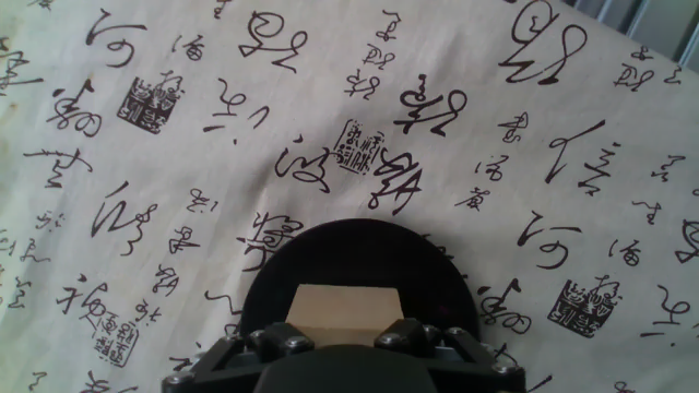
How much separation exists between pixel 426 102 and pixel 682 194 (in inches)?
6.80

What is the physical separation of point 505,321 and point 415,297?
2.50 inches

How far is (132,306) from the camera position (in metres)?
0.327

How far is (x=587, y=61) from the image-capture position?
0.299 m

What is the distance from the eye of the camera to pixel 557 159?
1.032 ft

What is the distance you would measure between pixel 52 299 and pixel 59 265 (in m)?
0.023

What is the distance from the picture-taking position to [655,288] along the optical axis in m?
0.310

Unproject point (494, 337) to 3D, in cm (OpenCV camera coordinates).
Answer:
(9.3, 9.6, 32.4)

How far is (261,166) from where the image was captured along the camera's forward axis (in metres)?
0.315

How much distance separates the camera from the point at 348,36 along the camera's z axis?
0.307 metres

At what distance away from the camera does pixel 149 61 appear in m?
0.317

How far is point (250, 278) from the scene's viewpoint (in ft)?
1.055

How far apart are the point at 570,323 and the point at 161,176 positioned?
0.916ft

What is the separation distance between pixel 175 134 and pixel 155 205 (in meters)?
0.048

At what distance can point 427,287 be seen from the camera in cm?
30.8

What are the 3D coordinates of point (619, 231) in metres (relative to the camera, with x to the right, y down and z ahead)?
(0.169, 0.026, 0.314)

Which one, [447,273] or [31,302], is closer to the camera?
[447,273]

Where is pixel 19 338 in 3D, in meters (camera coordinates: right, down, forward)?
(-0.222, 0.098, 0.328)

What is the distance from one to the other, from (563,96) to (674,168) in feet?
0.280
